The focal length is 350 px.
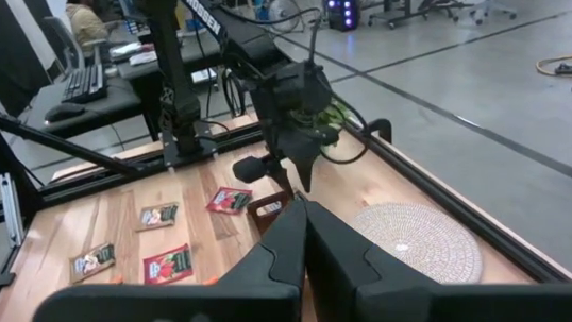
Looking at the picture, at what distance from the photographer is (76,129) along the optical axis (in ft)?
3.34

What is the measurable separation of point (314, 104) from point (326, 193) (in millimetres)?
203

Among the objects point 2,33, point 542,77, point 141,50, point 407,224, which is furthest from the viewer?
point 2,33

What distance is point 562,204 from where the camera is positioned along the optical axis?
5.432 ft

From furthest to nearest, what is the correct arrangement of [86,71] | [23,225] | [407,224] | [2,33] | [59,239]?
[2,33] > [86,71] > [23,225] > [59,239] > [407,224]

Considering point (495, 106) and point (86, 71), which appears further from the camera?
point (495, 106)

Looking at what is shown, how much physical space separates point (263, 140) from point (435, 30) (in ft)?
14.12

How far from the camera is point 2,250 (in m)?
0.70

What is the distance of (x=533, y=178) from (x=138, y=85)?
193.9 centimetres

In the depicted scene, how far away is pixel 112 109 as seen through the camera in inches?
41.53

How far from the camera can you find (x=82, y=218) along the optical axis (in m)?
0.68

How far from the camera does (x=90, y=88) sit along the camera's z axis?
1.15 metres

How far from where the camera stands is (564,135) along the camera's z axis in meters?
2.10

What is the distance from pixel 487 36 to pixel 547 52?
781mm

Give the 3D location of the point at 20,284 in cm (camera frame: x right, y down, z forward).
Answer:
(-44.3, 20.6, 55.3)

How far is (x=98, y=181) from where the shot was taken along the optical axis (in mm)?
772

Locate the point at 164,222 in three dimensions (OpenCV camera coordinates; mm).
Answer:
(-227, 115, 634)

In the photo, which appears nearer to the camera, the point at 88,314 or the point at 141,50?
the point at 88,314

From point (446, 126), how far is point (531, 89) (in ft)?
2.73

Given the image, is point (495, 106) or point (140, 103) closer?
point (140, 103)

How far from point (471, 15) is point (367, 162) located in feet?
15.14

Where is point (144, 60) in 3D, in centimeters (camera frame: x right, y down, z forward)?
(-47.9, -34.0, 112.9)

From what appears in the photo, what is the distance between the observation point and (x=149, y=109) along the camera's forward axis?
1116mm
